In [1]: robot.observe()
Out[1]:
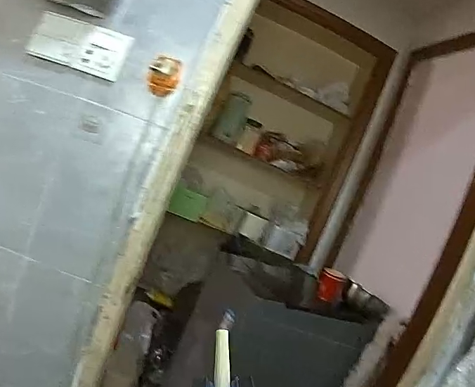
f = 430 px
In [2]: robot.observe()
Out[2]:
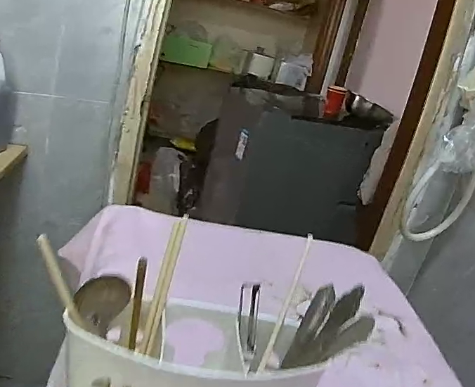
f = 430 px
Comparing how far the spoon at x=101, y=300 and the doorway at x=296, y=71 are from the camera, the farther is the doorway.
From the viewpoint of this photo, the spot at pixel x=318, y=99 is one hundred seventy-seven centimetres away.
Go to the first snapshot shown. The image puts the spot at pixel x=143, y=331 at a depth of one hundred sixty-five centimetres.
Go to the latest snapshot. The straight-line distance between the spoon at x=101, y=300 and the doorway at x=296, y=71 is two hundred centimetres.
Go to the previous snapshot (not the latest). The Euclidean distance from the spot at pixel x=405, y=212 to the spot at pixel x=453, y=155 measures thirty centimetres.
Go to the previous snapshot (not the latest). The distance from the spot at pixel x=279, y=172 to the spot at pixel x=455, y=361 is one hundred forty-three centimetres.
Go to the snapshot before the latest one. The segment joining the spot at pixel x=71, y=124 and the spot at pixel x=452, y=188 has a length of one hundred eighteen centimetres.
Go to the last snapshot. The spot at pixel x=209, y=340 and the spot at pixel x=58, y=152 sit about seventy-four centimetres from each other.
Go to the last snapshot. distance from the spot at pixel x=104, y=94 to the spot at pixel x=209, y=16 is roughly one hundred forty-one centimetres
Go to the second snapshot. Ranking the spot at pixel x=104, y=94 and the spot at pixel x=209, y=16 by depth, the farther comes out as the spot at pixel x=209, y=16.
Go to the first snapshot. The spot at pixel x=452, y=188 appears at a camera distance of one hundred thirty-three centimetres.
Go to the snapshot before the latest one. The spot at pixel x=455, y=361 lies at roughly eighty-seven centimetres from the camera.
